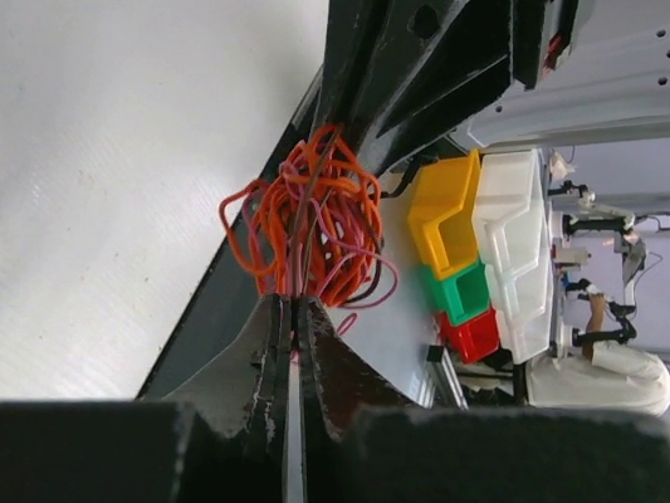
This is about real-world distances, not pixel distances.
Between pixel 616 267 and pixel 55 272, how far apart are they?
3382mm

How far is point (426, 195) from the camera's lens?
32.29 inches

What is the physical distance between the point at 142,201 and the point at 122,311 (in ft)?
0.227

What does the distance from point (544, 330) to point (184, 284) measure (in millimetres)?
822

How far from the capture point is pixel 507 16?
161 mm

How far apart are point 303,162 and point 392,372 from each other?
0.619 meters

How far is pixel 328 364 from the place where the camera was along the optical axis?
3.68 inches

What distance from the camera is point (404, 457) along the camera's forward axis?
3.2cm

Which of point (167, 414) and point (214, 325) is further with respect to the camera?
point (214, 325)

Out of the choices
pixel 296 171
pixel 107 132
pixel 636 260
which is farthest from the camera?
pixel 636 260

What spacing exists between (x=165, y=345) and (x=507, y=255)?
60.9 cm

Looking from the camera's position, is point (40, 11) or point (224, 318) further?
point (224, 318)

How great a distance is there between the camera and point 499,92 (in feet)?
0.640

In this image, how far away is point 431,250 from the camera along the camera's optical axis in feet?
2.650

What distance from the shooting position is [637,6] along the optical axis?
27.00 inches

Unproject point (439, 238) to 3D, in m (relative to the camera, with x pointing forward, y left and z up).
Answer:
(0.804, -0.151, 0.019)

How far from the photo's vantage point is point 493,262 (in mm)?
843

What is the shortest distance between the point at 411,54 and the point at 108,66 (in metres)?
0.226

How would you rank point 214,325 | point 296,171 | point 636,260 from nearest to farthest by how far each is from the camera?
1. point 296,171
2. point 214,325
3. point 636,260

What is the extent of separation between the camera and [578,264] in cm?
299.6

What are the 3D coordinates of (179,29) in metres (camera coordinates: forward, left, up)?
(0.364, 0.107, 0.152)

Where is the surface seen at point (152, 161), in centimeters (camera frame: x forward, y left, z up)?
(34.4, 11.7, 5.8)

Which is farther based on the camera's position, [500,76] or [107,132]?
[107,132]
